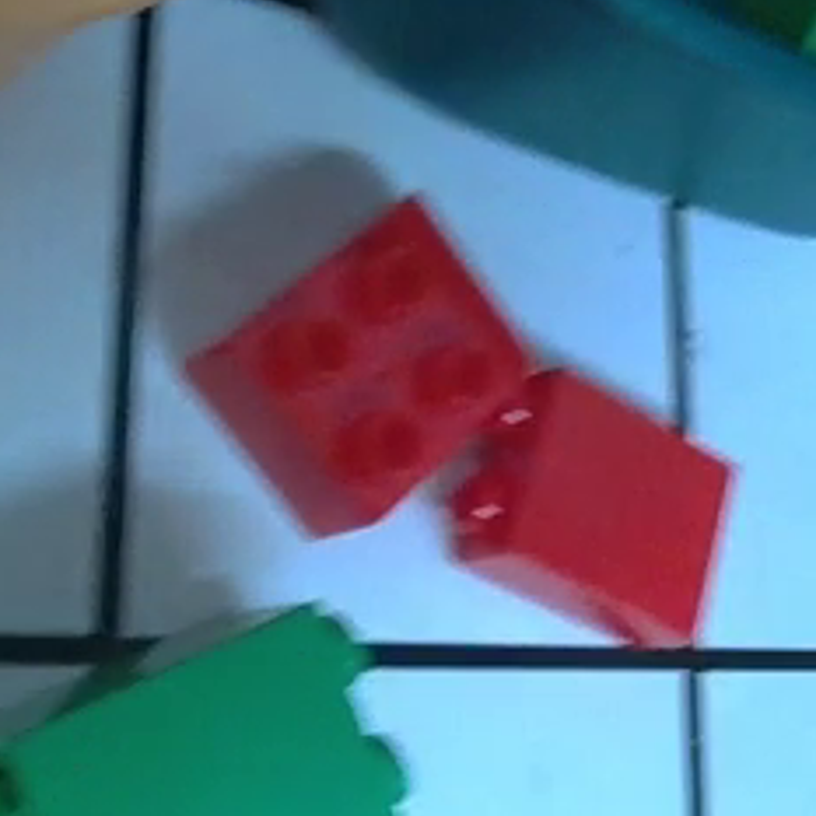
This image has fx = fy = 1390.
Query: From the camera's view, the space between the red lego at (379, 362) and the green plastic block at (208, 793) lies on which side of the green plastic block at (208, 793), left or right?
Result: right
Query: Leave the rightmost of the two items and take the other. Which one gets taken, the red lego at (379, 362) or the green plastic block at (208, 793)?
Result: the green plastic block
